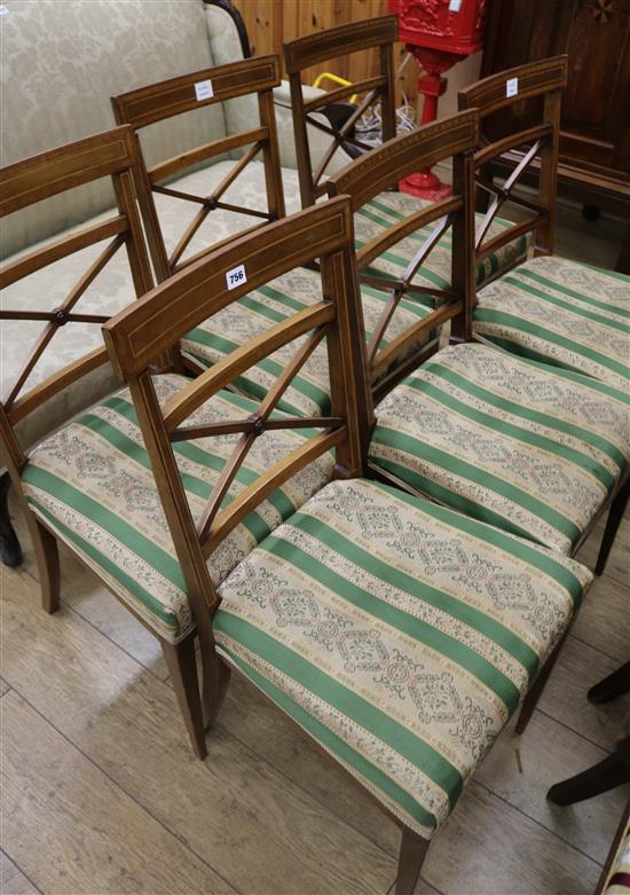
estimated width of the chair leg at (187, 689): 0.1 ft
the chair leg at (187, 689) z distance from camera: 4.7 ft
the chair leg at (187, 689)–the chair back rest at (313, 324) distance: 1.8 ft
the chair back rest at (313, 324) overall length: 1.7 ft
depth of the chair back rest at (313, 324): 4.2 ft
